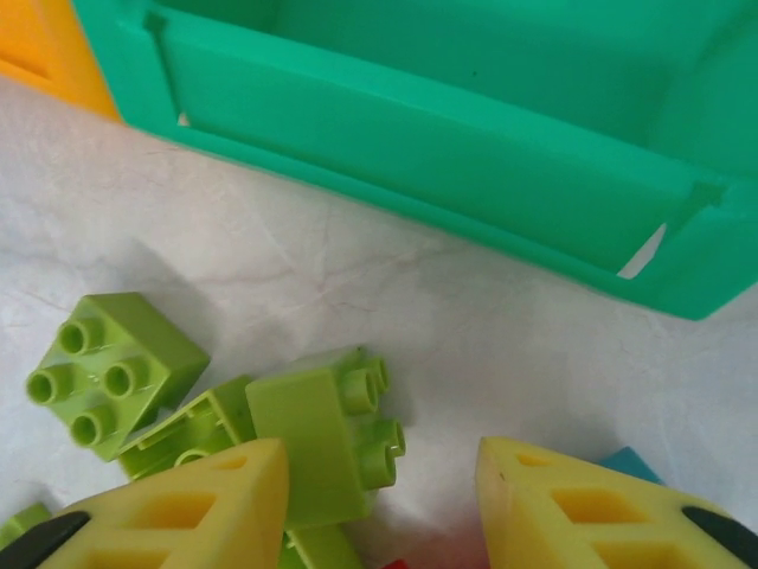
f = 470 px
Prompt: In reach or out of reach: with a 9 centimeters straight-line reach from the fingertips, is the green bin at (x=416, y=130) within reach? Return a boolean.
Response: True

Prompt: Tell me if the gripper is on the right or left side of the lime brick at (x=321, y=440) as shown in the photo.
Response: Right.

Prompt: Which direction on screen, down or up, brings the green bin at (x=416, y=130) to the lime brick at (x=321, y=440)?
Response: Down.

